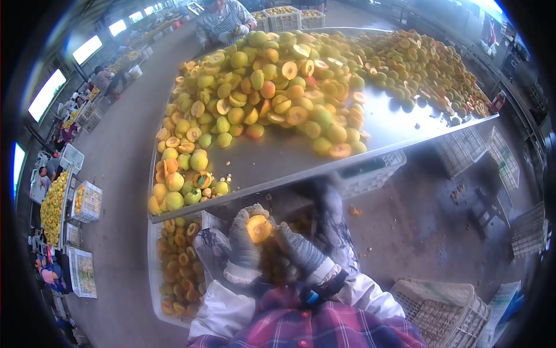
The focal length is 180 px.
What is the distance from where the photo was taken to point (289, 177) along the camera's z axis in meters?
0.480

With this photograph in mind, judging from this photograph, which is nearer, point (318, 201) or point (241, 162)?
point (318, 201)

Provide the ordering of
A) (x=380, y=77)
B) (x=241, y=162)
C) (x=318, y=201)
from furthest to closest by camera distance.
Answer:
(x=380, y=77) > (x=241, y=162) > (x=318, y=201)

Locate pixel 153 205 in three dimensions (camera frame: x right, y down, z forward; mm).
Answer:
(-440, 84, 467)

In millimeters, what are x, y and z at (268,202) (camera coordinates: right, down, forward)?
(-96, 122, 948)

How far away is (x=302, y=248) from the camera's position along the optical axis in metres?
0.313

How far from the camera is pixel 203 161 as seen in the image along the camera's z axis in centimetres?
55.4

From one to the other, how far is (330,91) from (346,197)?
0.501 meters

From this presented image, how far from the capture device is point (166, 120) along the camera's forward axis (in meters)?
0.637

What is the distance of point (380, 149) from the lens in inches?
19.59

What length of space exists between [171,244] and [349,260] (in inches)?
28.19

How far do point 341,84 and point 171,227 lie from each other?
0.952 meters

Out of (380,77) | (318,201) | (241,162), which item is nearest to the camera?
(318,201)

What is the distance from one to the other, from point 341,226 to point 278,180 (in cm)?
21.5

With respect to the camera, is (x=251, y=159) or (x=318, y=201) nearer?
(x=318, y=201)

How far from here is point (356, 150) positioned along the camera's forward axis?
502mm

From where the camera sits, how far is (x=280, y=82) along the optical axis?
0.559 metres

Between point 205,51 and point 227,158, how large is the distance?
3.531 feet

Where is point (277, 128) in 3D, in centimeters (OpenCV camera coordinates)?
(-3.2, -18.5, 63.2)

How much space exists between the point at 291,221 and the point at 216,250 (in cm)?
32.5

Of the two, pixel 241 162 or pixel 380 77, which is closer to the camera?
pixel 241 162

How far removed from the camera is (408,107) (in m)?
0.616

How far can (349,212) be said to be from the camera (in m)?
0.847
